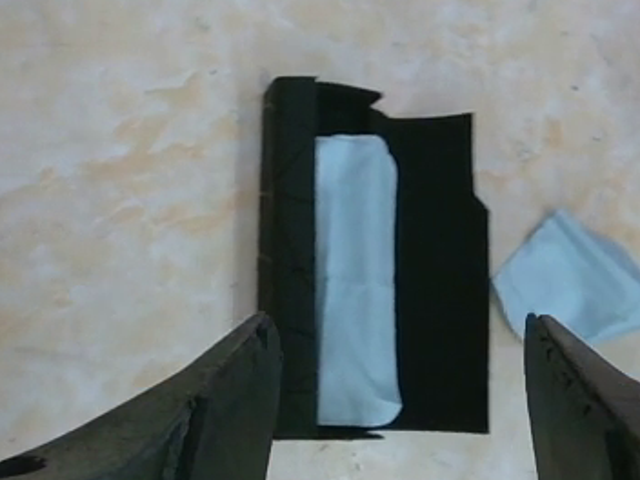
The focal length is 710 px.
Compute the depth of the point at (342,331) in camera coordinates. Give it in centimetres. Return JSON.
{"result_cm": 33.0}
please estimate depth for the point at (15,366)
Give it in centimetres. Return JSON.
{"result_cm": 29.3}
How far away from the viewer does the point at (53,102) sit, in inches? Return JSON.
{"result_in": 12.4}
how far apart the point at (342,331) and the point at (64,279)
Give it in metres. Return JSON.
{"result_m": 0.121}
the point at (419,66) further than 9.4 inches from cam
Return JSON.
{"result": true}
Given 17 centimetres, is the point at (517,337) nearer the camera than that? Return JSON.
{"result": false}
